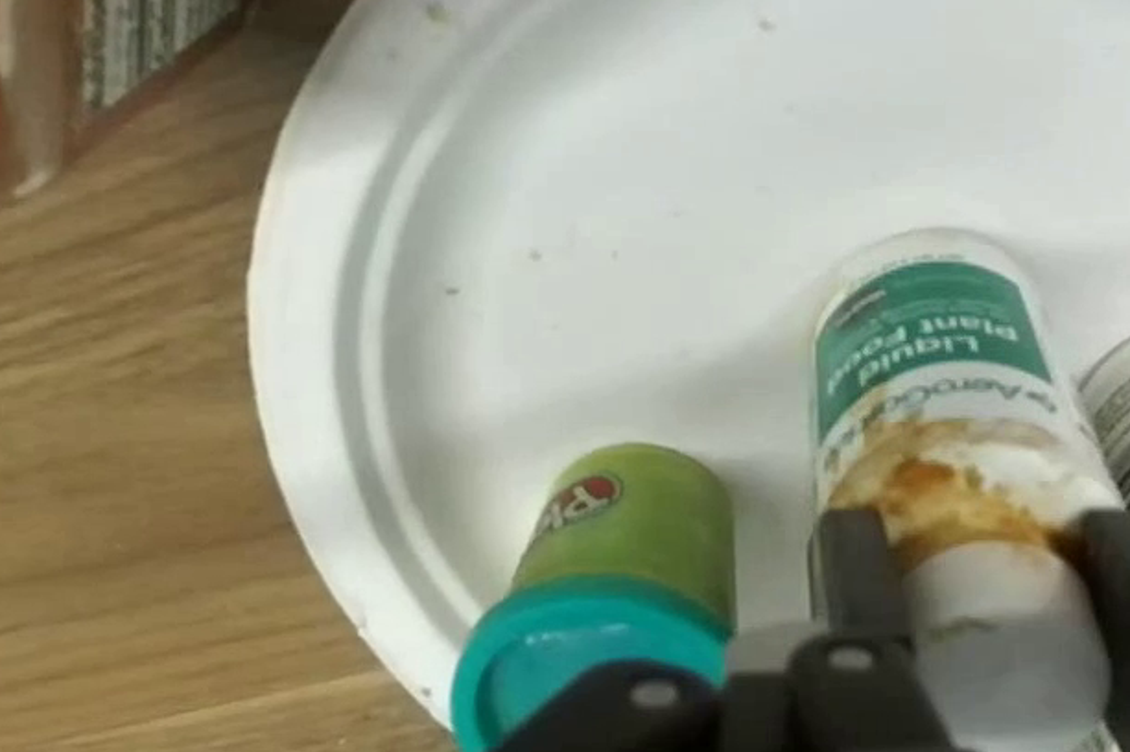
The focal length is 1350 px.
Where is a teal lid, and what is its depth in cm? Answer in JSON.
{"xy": [570, 625], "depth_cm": 20.9}
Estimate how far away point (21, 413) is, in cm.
25.8
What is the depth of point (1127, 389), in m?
0.229
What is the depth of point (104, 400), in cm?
25.6
